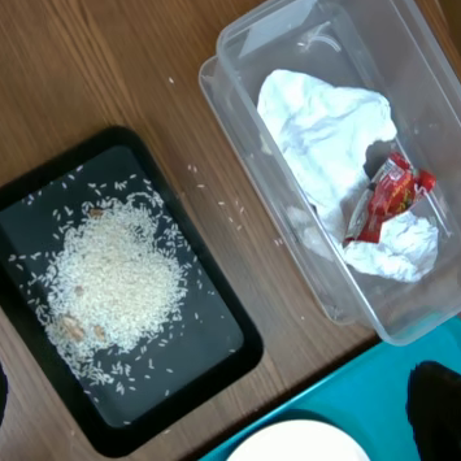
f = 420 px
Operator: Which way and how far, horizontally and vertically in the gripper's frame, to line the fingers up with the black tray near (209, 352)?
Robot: 1 millimeter to the left / 237 millimeters down
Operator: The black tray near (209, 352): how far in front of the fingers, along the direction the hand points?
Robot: 268 millimeters
